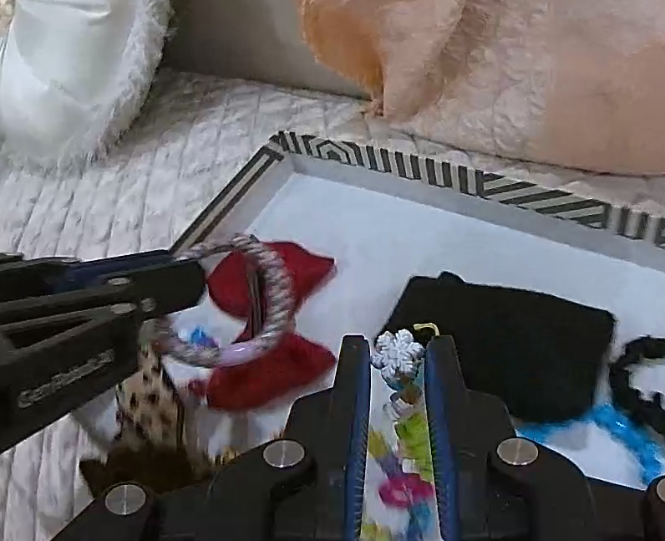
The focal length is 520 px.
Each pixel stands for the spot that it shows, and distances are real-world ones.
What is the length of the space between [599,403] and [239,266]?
20.9cm

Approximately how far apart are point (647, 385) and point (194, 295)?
206 mm

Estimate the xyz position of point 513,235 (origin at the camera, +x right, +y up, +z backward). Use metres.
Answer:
(0.101, 0.019, -0.277)

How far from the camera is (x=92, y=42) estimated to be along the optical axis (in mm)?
381

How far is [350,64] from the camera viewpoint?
364 mm

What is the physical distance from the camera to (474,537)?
64mm

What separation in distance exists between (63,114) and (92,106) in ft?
0.114

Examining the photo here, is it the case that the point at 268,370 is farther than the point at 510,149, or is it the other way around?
the point at 510,149

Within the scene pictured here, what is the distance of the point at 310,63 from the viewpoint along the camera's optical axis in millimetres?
457

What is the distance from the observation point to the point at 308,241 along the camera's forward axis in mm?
321

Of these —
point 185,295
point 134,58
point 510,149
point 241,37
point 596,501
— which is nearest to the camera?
point 596,501

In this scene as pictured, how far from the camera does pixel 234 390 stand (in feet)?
0.841

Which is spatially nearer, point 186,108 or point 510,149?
point 510,149

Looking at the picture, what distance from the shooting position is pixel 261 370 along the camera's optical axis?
0.256 m

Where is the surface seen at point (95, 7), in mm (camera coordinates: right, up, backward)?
(-209, 216, -366)

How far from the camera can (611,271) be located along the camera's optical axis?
243 millimetres

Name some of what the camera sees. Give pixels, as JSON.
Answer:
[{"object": "colorful charm chain", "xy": [403, 424]}]

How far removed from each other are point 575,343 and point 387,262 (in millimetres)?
125
